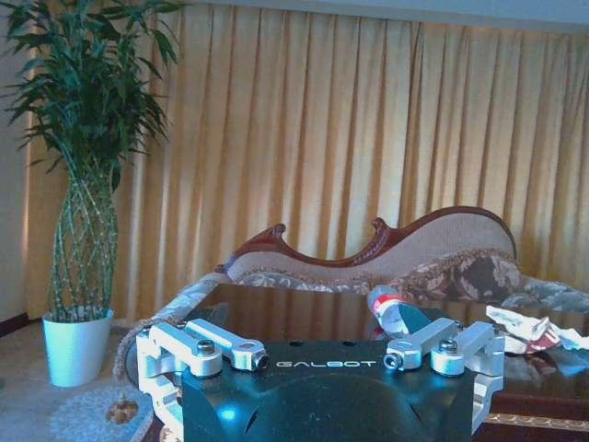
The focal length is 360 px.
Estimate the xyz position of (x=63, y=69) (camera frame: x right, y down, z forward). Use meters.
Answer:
(-1.101, -0.738, 1.702)

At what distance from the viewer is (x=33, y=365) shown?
6.619 ft

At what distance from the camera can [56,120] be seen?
173.3 centimetres

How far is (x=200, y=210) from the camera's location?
2568 millimetres

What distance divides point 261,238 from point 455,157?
1.550m

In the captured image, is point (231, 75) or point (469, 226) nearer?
point (469, 226)

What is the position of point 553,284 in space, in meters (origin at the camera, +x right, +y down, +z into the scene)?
(1.246, 0.289, 1.733)

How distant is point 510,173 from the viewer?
2600 millimetres

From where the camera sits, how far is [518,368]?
0.536 m

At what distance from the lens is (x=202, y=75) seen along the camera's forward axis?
2.512 meters

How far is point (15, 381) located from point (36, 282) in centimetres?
90.0

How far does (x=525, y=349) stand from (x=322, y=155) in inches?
82.48

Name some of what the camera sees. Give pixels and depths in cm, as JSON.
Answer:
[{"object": "carved sofa", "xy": [386, 259], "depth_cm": 204.2}]

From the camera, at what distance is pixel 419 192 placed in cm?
259.6

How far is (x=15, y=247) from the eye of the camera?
2.443 metres

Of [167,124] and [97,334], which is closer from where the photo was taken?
[97,334]

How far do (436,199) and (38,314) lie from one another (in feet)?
9.629
